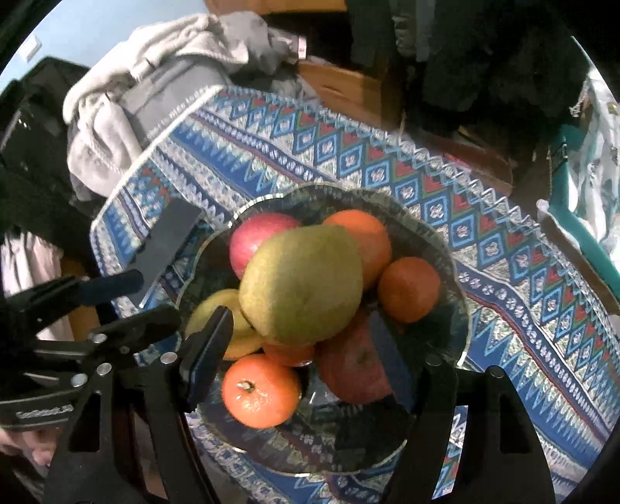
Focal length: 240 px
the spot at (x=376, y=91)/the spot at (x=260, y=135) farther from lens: the spot at (x=376, y=91)
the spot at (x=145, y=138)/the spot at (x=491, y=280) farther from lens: the spot at (x=145, y=138)
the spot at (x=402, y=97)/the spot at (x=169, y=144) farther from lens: the spot at (x=402, y=97)
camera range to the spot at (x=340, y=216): 18.3 centimetres
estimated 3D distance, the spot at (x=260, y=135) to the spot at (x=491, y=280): 32.0 centimetres
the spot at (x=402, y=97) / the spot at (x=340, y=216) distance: 64.6 centimetres
